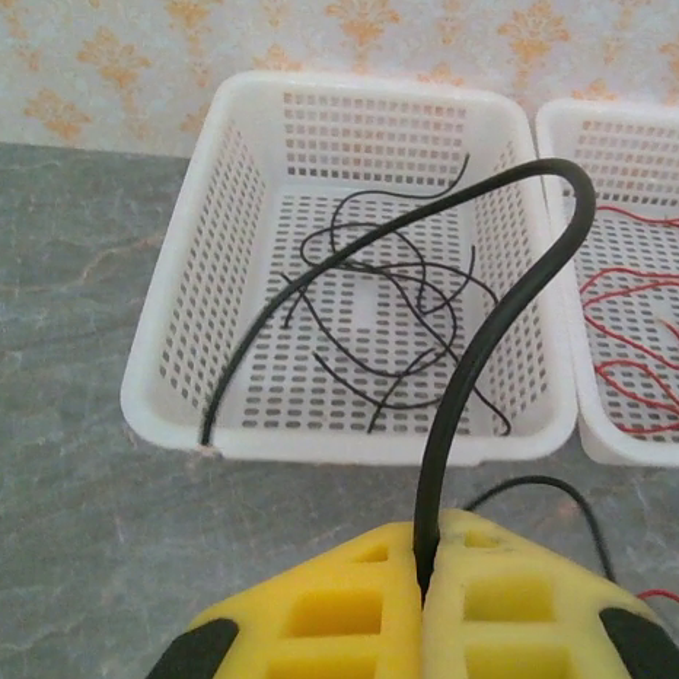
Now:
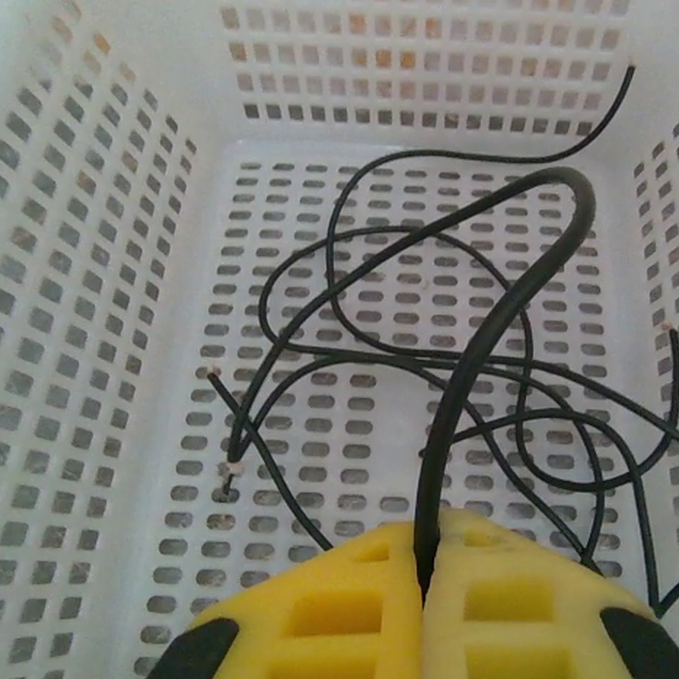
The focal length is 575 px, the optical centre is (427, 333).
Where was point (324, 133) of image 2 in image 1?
[326, 182]
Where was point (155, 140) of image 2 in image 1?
[253, 178]
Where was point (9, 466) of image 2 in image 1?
[214, 287]
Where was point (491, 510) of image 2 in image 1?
[407, 334]
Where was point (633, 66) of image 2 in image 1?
[468, 154]
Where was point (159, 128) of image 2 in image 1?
[254, 174]
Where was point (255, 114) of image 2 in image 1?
[293, 172]
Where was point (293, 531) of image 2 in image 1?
[318, 341]
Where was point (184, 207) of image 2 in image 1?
[261, 211]
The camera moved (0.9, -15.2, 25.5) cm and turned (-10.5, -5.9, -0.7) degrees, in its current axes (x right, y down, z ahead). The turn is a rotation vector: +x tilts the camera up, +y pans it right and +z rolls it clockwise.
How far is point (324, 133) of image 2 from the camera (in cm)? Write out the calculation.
In image 1: (326, 182)
Lens distortion: small
With the camera's turn undone = (326, 182) rotated by (10.5, 5.9, 0.7) degrees = (384, 64)
Disparity in y = 64 - 133 = -69 px
Pixels from centre = 64 - 333 = -269 px
Depth = (focal length * move down - pixels from centre * move ahead) / disparity = (575 * (-15.2) - (-269) * 25.5) / (-69) = (-8740 - (-6859.5)) / (-69) = -1880.5 / (-69) = 27.3 cm
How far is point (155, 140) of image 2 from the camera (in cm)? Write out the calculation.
In image 1: (253, 178)
Lens distortion: small
With the camera's turn undone = (253, 178) rotated by (10.5, 5.9, 0.7) degrees = (309, 62)
Disparity in x = 309 - 155 = 154 px
Pixels from centre = 309 - 427 = -118 px
Depth = (focal length * move right - pixels from centre * move ahead) / disparity = (575 * 0.9 - (-118) * 25.5) / 154 = (517.5 - (-3009)) / 154 = 3526.5 / 154 = 22.9 cm
